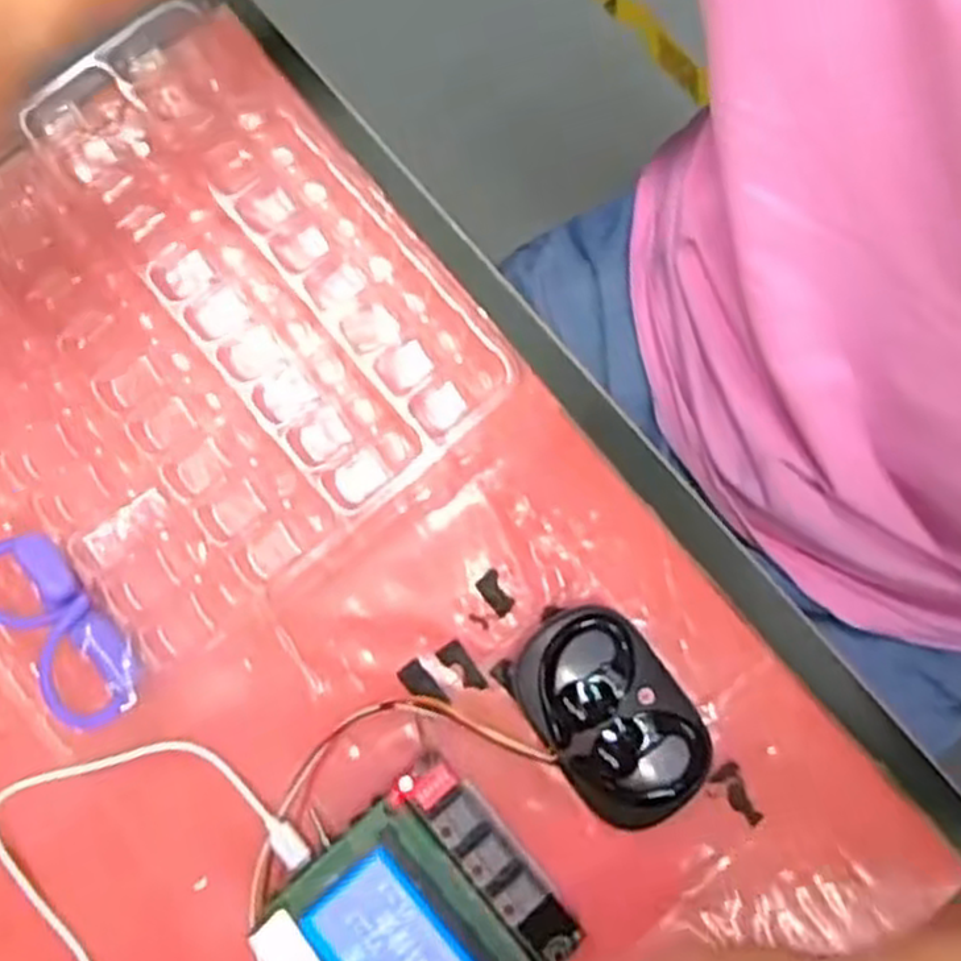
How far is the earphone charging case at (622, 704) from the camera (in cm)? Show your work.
Endpoints: (539, 622), (681, 810)
Real size ≈ 10.0 cm
Apparent size = √((681 - 539)² + (810 - 622)²) = 236 px
Focal length ≈ 960 px
Distance = focal length × real size / apparent size = 960 × 10.0 / 236 = 40.7 cm
